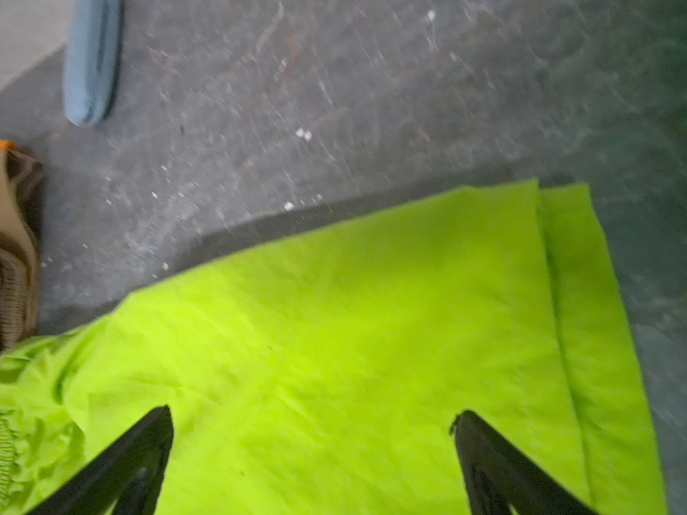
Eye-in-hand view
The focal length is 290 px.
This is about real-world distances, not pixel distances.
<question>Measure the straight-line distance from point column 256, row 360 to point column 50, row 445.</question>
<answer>26.2 centimetres</answer>
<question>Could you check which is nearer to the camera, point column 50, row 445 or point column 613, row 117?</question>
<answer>point column 613, row 117</answer>
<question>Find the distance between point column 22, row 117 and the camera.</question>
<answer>36.5 centimetres</answer>
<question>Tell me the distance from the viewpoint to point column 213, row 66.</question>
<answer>25.5 centimetres</answer>
